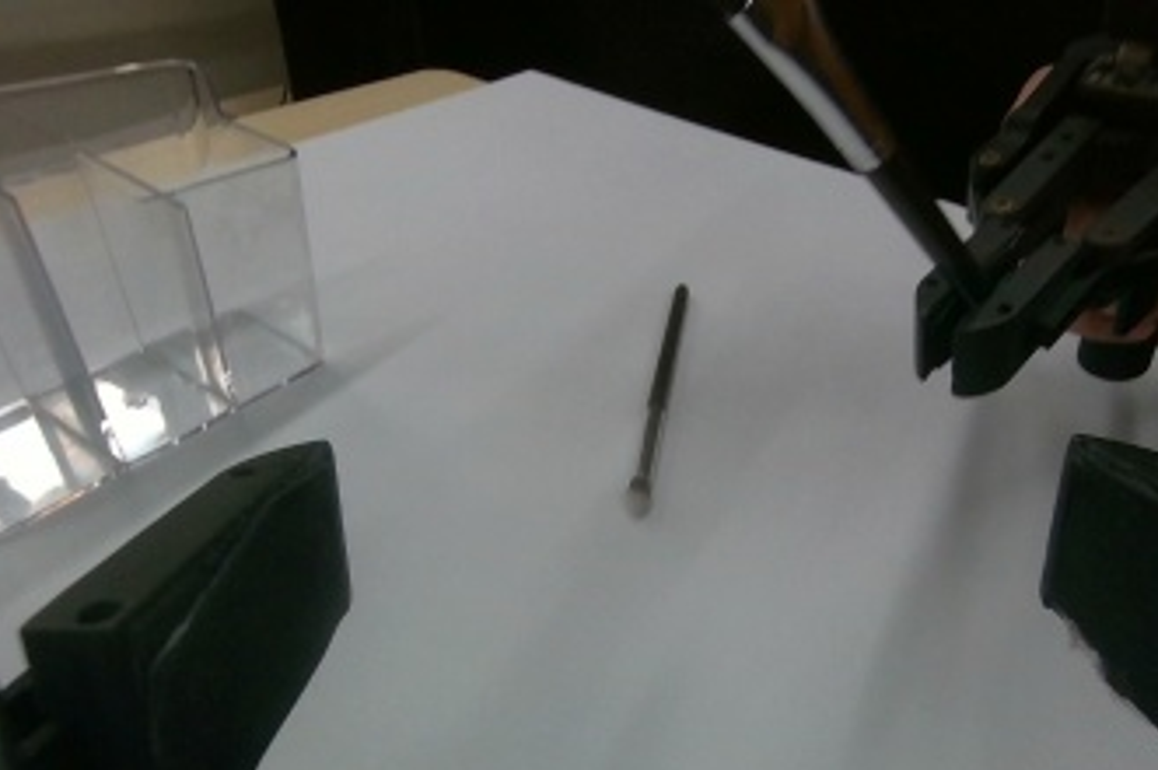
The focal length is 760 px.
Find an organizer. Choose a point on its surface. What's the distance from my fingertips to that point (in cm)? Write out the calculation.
Where the fingertips would meet: at (685, 470), depth: about 11.4 cm
Organizer: at (96, 281), depth: about 21.0 cm
Forward = object depth - fingertip depth = 21.0 - 11.4 = 9.6 cm
Right of the fingertips: about -15.6 cm
Down from the fingertips: about -4.6 cm
Distance = sqrt(forward^2 + right^2 + down^2) = sqrt(9.6^2 + (-15.6)^2 + (-4.6)^2) = 18.9 cm
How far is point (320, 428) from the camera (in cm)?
27.3
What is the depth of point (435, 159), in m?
0.47
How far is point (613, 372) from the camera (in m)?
0.32
